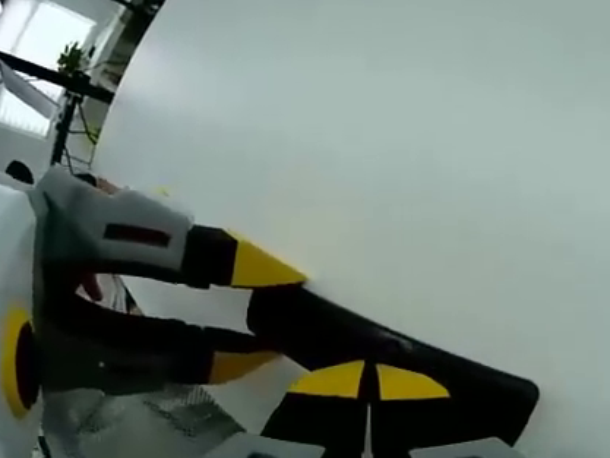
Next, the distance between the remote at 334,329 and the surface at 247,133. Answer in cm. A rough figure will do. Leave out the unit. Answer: 15
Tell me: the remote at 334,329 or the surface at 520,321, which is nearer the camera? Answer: surface at 520,321
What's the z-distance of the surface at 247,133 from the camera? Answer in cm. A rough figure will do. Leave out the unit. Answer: 22
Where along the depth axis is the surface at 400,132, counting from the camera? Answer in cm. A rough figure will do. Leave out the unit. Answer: 14
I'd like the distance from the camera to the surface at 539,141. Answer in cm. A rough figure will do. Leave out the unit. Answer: 10
